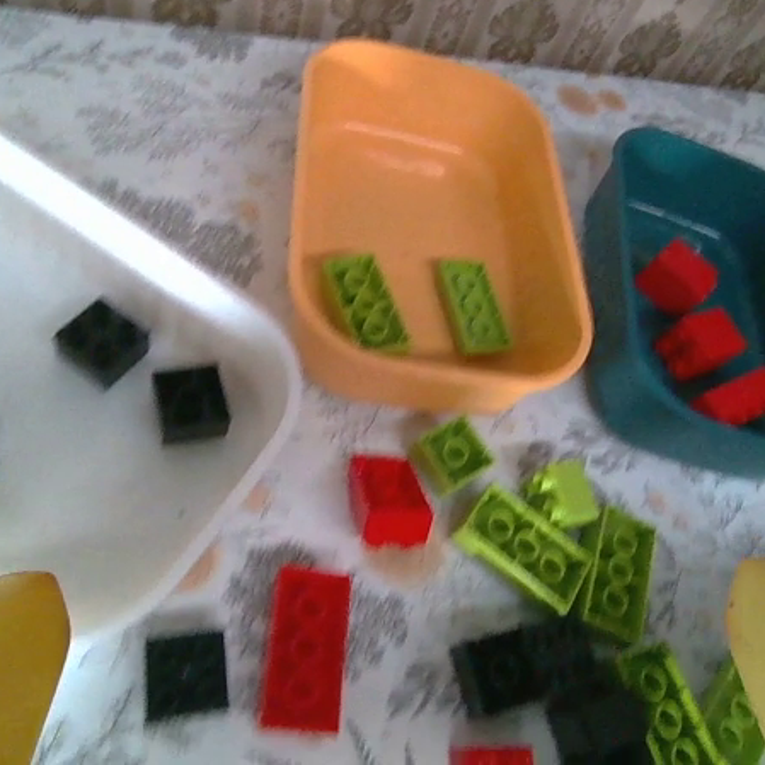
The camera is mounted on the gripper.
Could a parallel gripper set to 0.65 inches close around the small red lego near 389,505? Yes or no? No.
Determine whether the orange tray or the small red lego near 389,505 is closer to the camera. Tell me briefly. Going with the small red lego.
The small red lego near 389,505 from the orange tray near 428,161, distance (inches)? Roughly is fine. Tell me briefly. roughly 11 inches
